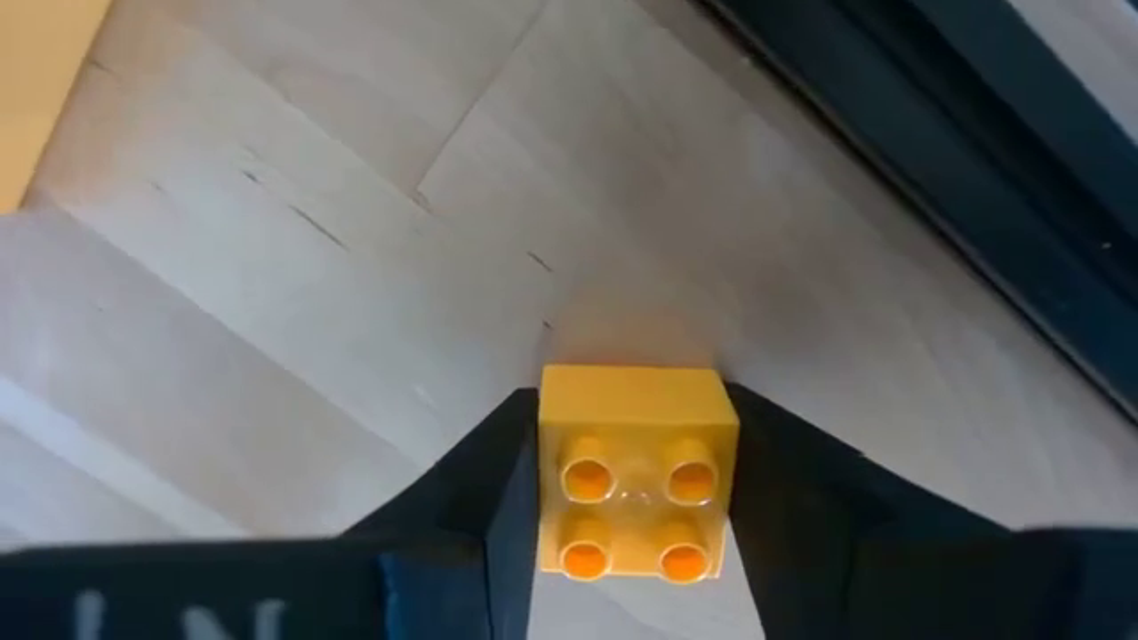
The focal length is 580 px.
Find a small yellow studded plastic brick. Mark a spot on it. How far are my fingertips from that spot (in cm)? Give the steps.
Where the fingertips would meet: at (626, 418), depth ~ 10.9 cm
Small yellow studded plastic brick: at (637, 472), depth ~ 9.3 cm
Ahead = object depth - fingertip depth = 9.3 - 10.9 = -1.6 cm
Right of the fingertips ~ 0.0 cm
Down from the fingertips ~ 0.6 cm
Distance = sqrt(ahead**2 + right**2 + down**2) = sqrt((-1.6)**2 + 0.0**2 + 0.6**2) = 1.7 cm
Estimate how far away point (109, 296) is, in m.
0.12
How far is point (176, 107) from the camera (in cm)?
10.1
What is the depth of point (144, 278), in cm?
11.4
